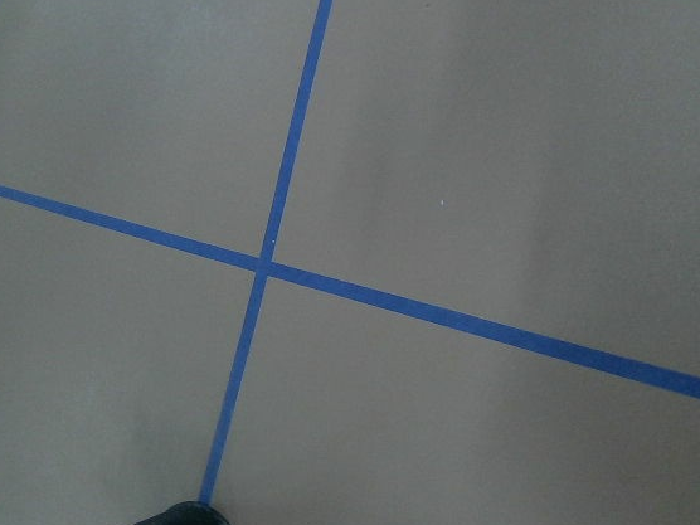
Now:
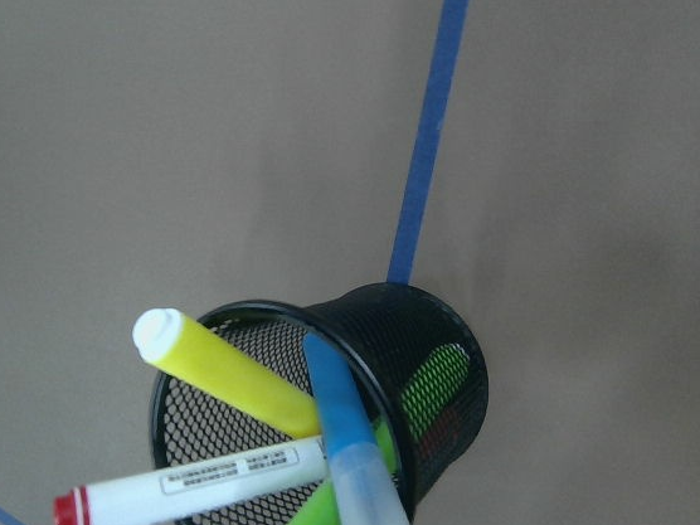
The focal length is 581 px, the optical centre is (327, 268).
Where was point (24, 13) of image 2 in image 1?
[1, 270]
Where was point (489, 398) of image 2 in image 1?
out of view
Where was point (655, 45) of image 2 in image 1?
[327, 395]
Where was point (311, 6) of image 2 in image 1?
[169, 322]
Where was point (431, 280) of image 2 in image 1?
[216, 502]
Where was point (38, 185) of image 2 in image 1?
out of view
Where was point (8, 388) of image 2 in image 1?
out of view
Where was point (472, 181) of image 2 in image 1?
[241, 448]
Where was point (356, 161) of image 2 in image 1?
[184, 421]
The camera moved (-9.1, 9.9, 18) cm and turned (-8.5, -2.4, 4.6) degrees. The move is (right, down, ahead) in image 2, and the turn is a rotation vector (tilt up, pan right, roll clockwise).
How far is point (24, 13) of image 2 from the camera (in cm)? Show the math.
Same point in image 1: (1, 270)
Lens distortion: small
With the camera's turn undone = (1, 270) rotated by (8.5, 2.4, -4.6) degrees = (28, 209)
Disparity in y = 209 - 13 = 196 px
Pixels from centre = 209 - 268 = -59 px
Depth = (focal length × move down - pixels from centre × move ahead) / disparity = (581 × 9.9 - (-59) × 18) / 196 = (5751.9 - (-1062)) / 196 = 6813.9 / 196 = 34.8 cm
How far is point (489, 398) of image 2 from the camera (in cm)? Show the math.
Same point in image 1: out of view, so can't triangulate
Depth by eye ≈ 23.1 cm
